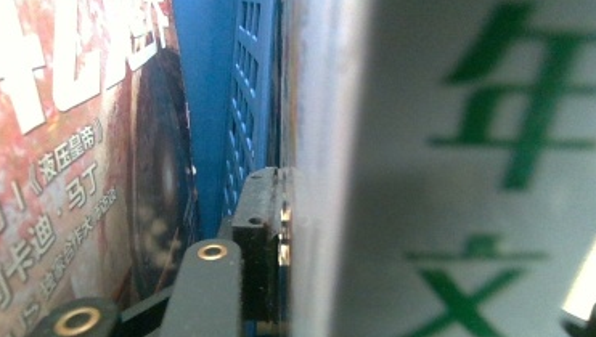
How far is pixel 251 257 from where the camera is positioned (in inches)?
3.44

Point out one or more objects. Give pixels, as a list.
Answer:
- blue divider [217,103]
- magazine [466,145]
- red cover [24,145]

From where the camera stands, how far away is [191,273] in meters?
0.072

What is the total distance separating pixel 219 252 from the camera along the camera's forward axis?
0.081 meters

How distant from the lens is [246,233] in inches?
3.43
